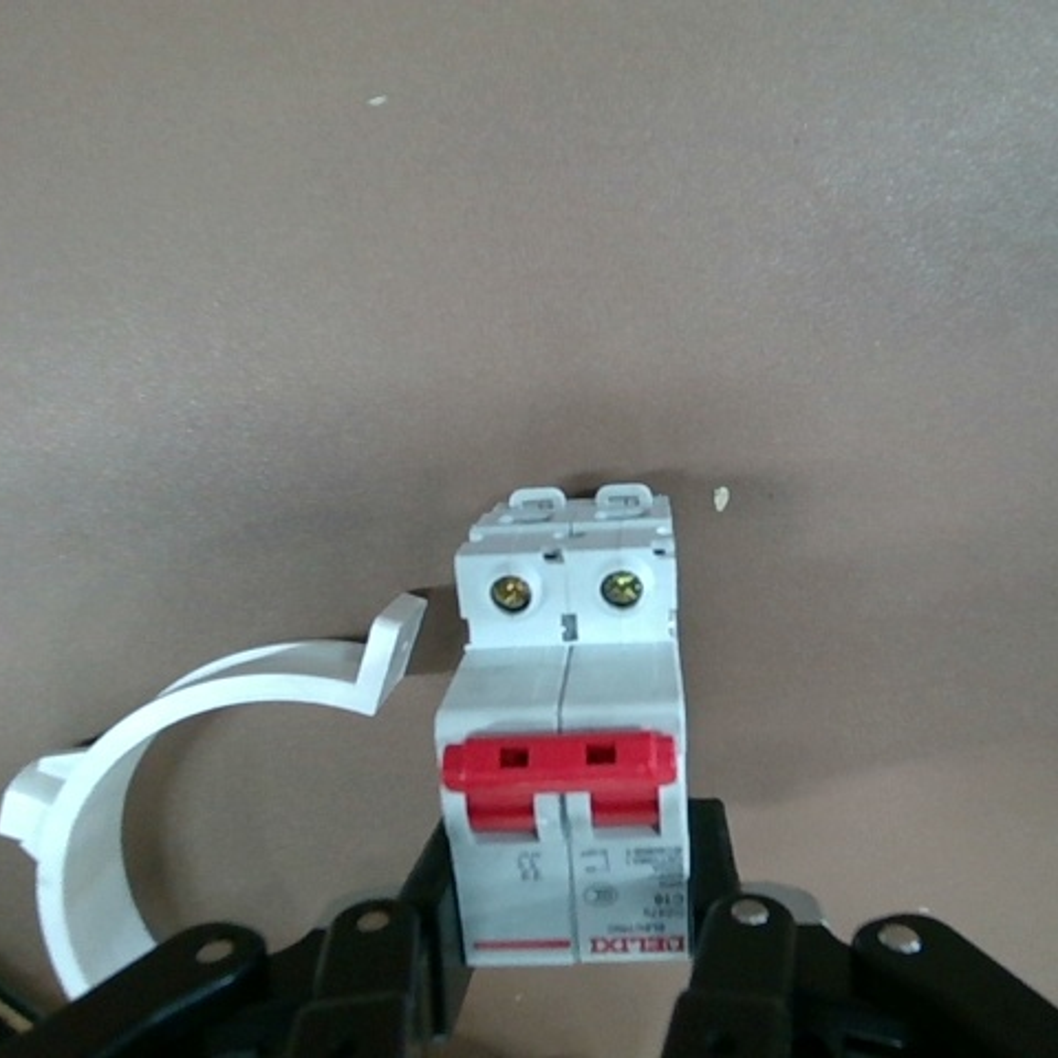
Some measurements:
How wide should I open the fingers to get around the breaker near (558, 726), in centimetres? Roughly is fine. About 4 cm, judging by the image.
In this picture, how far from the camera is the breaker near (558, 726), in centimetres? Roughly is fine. Maybe 12 cm.
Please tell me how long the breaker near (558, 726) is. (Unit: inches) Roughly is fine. Estimated 3 in.
